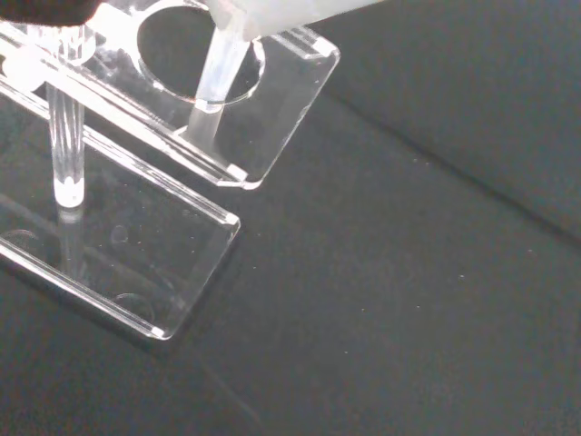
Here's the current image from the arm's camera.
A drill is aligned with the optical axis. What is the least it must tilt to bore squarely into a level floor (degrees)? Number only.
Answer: 32
